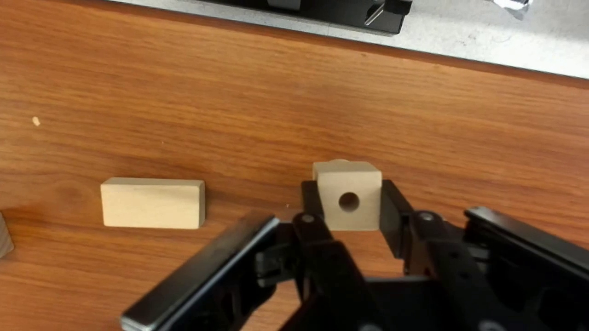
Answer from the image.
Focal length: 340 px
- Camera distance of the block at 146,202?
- 209 mm
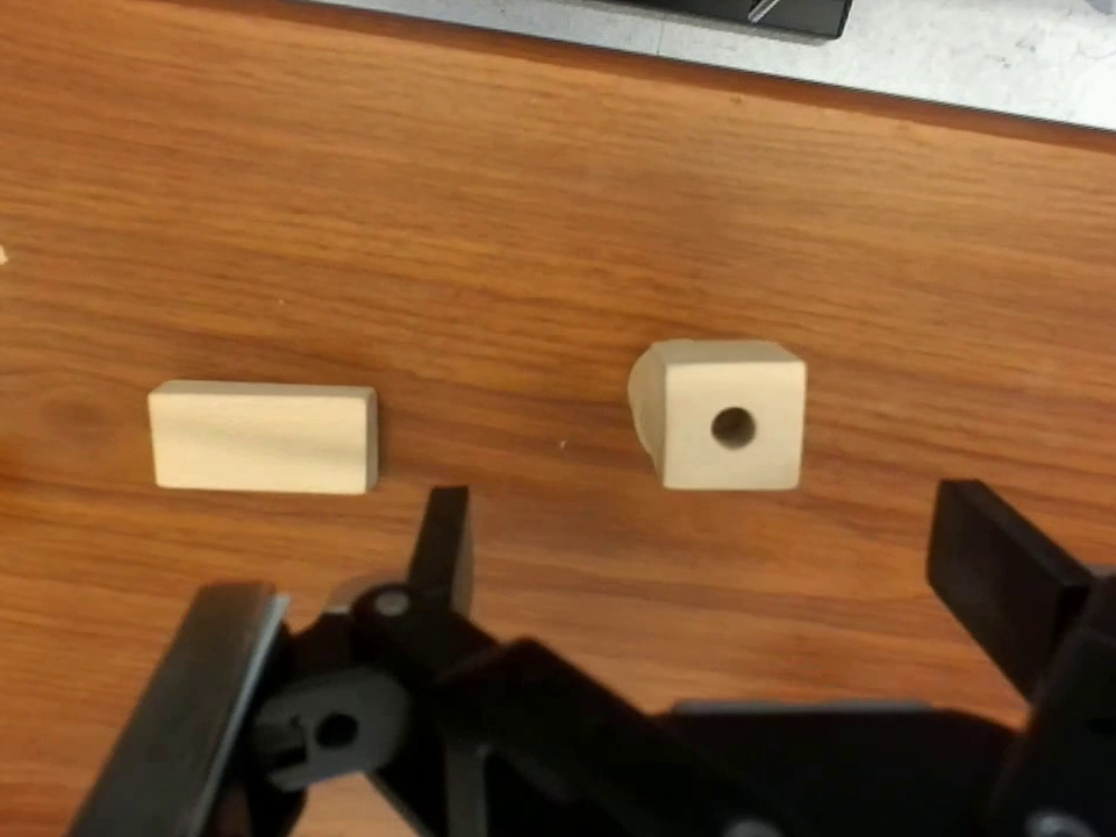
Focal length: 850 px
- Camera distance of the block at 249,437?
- 236 mm
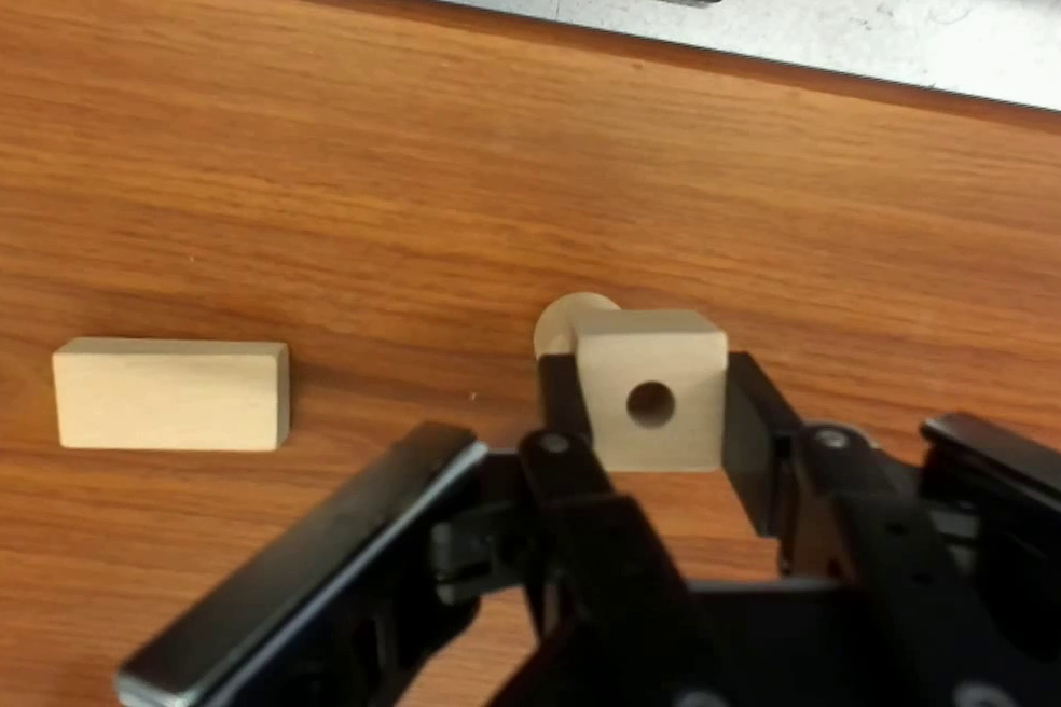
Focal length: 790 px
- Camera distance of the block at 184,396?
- 220 mm
